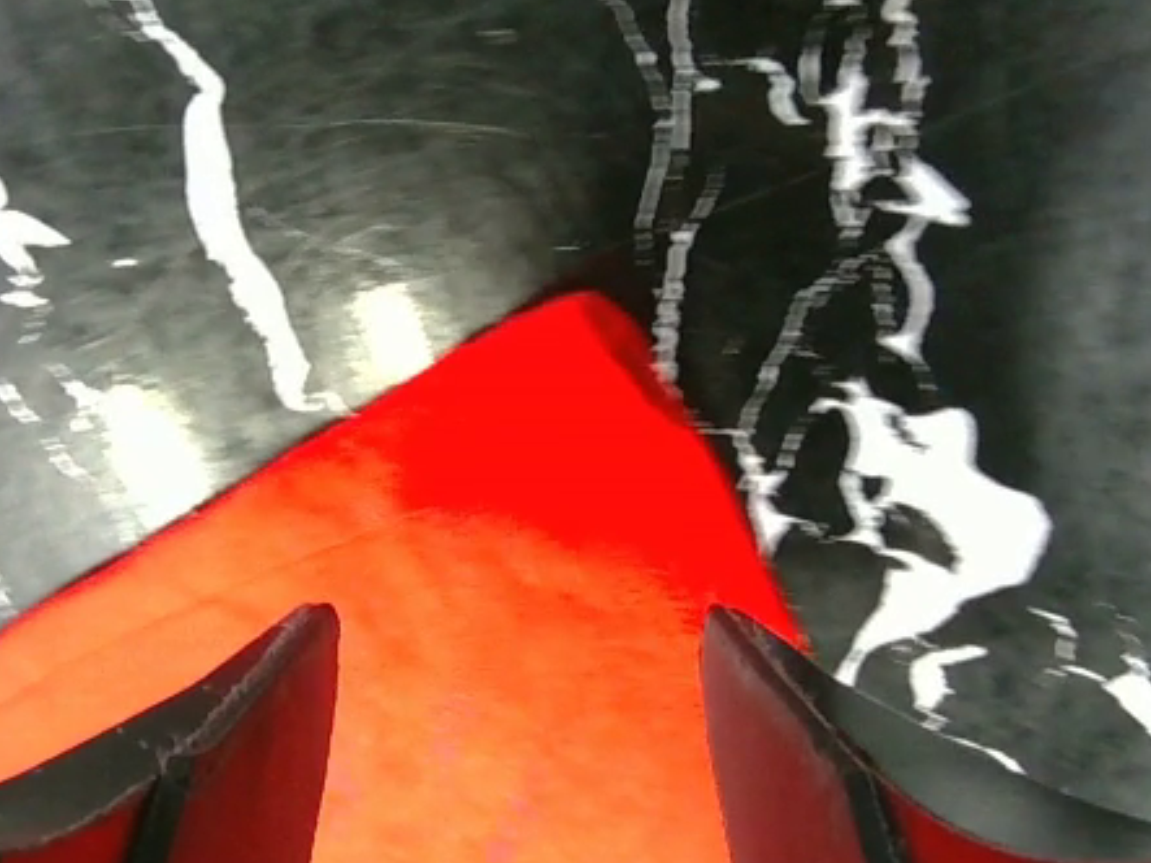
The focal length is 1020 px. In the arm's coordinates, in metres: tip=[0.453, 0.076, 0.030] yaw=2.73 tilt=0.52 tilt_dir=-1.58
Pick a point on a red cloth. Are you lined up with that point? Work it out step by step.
Red cloth: pixel (520, 534)
Spot straight below the gripper: (540, 577)
Gap right in the image ≈ -0.003 m
Gap up in the image ≈ 0.007 m
Image right, in the arm's axes = (cos(yaw), sin(yaw)) = (cos(2.73), sin(2.73)) = (-0.916, 0.400)
Image up, in the arm's axes = (-sin(yaw), cos(yaw)) = (-0.400, -0.916)
Move = gap right × image right + gap up × image up = -0.003 × (-0.916, 0.400) + 0.007 × (-0.400, -0.916) = (0.000, -0.008) m
Target = tip + move = (0.453, 0.076) + (0.000, -0.008) = (0.453, 0.068) m
Distance to move = √(0.000² + (-0.008)²) = 0.008 m
Lined up (within 0.02 m)? 0.008 < 0.02, so yes
